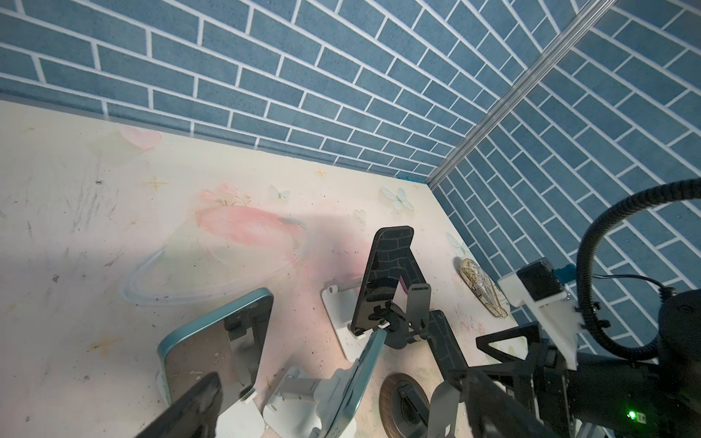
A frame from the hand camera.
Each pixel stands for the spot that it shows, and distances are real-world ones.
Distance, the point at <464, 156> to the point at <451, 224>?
236 mm

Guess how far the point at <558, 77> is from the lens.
639 mm

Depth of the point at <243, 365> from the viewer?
207 mm

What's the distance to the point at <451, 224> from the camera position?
801 mm

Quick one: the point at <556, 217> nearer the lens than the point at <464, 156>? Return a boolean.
true

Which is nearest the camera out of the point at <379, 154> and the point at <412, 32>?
the point at <412, 32>

